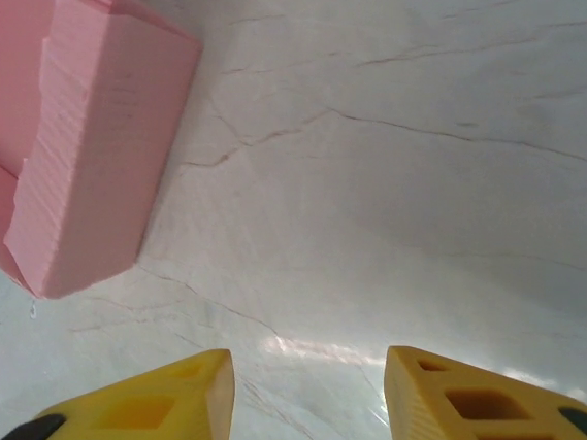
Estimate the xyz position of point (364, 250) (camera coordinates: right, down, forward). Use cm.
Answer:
(2.3, 1.0, 13.2)

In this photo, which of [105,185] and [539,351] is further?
[105,185]

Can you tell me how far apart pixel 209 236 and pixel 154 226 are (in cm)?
3.1

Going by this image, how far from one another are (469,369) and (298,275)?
7.6cm

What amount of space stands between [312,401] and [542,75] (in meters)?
0.127

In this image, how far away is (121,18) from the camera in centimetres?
11.9

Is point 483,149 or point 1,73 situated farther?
point 1,73

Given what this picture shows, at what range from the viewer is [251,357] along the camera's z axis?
0.159 m

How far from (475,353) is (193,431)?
8.9 cm

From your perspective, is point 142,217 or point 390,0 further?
point 142,217

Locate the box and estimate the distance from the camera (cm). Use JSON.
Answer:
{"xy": [90, 144], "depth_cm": 13.1}

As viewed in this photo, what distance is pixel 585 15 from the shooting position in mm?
97

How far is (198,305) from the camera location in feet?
0.554

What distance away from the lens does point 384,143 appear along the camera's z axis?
0.124 metres

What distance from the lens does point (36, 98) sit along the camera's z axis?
0.204 m

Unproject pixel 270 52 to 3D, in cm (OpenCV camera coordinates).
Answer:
(-0.8, -5.8, 13.9)

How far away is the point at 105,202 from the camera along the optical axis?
149mm

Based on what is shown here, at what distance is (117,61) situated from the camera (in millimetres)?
124
